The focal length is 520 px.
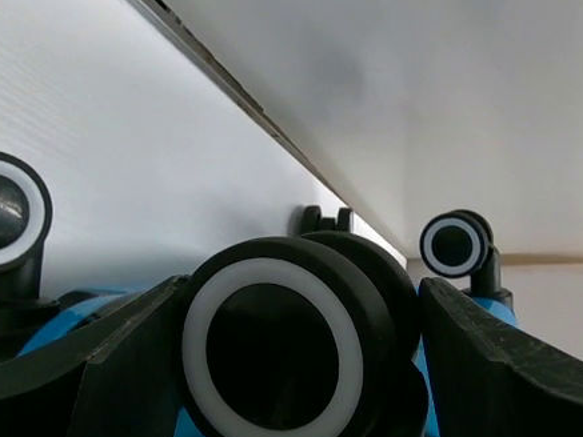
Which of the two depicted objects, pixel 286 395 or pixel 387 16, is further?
pixel 387 16

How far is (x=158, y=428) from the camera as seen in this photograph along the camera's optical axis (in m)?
0.114

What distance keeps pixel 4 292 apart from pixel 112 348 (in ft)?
0.548

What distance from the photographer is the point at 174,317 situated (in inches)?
4.99

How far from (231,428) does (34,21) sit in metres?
0.264

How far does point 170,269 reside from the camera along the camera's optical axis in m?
0.388

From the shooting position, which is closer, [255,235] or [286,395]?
[286,395]

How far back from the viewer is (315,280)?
0.116 m

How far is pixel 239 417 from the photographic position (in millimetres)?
121

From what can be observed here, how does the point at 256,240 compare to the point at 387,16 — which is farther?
the point at 387,16

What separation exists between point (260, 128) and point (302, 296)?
39.4 cm

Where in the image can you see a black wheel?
[276, 363]

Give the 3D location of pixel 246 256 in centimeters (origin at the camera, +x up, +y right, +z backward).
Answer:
(-0.9, -1.0, -12.4)

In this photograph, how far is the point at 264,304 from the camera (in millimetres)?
121

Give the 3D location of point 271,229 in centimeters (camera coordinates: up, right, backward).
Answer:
(-1.0, -1.9, -51.0)

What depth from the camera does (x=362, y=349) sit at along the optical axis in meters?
0.112

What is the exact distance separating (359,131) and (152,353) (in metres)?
0.446

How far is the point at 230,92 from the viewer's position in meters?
0.457
